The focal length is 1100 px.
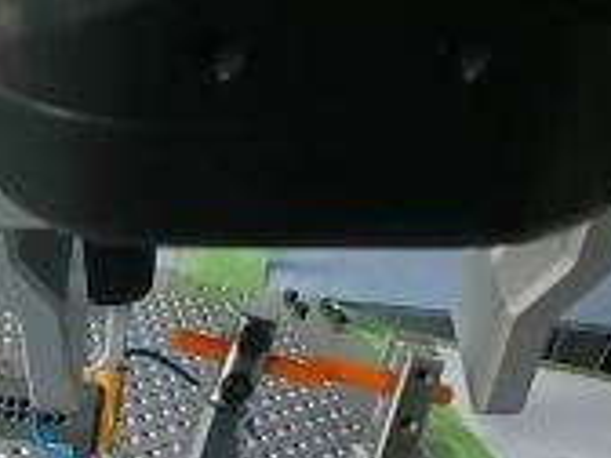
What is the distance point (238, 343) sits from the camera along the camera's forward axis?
0.470 ft

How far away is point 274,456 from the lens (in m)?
0.52

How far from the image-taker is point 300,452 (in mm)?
533

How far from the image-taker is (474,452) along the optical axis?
60.9 centimetres

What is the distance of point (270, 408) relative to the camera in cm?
58.1

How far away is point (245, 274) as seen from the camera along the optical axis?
84.8 cm

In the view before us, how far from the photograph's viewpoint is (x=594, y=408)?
0.79 meters

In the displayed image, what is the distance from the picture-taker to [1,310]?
606 mm

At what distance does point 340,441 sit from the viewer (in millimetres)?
562
